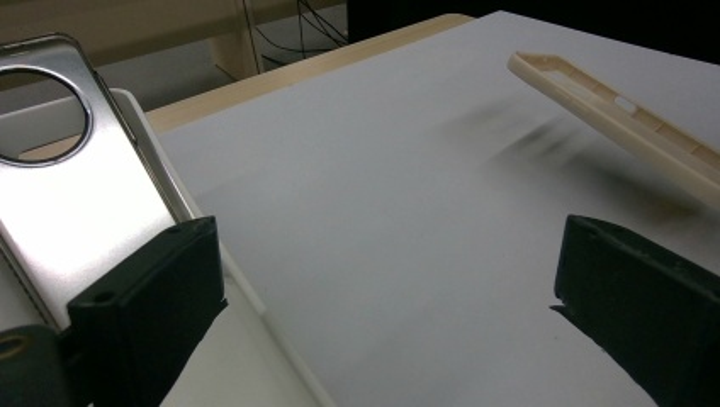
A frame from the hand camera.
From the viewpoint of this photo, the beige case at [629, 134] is 22.9 cm away.
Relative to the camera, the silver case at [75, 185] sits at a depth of 20.5 cm.
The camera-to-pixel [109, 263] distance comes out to 20.3 cm.
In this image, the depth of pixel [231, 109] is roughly 39.2 cm.
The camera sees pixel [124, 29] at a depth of 134.9 cm.
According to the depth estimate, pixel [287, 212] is 27.4 cm from the camera.
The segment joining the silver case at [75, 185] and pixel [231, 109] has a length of 20.9 cm.
